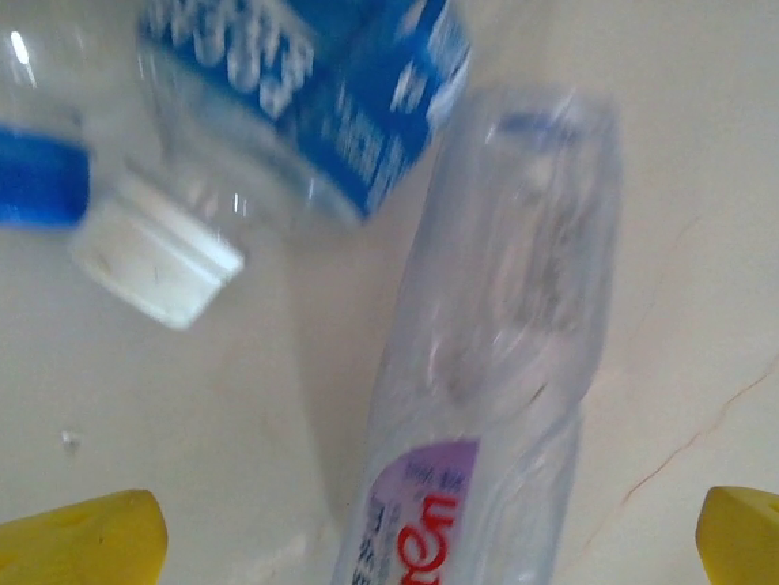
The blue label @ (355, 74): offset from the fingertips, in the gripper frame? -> left: 1.4 centimeters / up: 7.0 centimeters / forward: 4.0 centimeters
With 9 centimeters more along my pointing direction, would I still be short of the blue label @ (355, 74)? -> no
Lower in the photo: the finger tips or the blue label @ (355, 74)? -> the finger tips
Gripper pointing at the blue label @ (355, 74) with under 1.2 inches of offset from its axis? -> no
